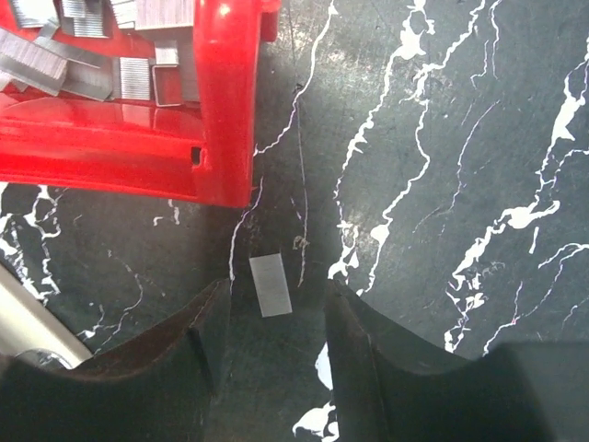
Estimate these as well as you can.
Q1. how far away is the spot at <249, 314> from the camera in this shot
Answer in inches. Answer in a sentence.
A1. It's 7 in away.

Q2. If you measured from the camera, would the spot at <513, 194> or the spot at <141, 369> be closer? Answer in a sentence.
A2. The spot at <141, 369> sits closer.

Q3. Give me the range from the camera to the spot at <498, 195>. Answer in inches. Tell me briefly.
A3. Roughly 6 in.

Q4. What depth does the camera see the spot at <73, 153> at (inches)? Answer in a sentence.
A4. It's 4 in away.

